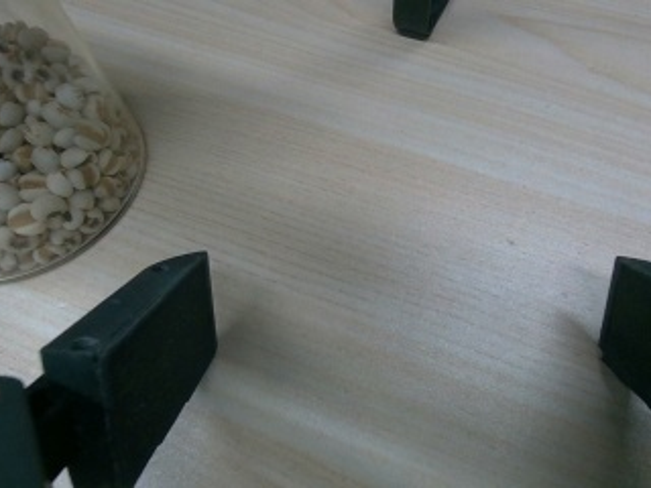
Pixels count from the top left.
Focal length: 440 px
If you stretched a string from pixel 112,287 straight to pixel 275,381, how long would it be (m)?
0.046
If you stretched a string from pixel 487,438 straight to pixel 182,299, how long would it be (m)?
0.066
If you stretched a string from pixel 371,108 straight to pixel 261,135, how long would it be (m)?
0.034
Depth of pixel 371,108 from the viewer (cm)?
13.3
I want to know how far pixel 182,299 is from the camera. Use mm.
74
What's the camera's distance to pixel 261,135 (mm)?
131
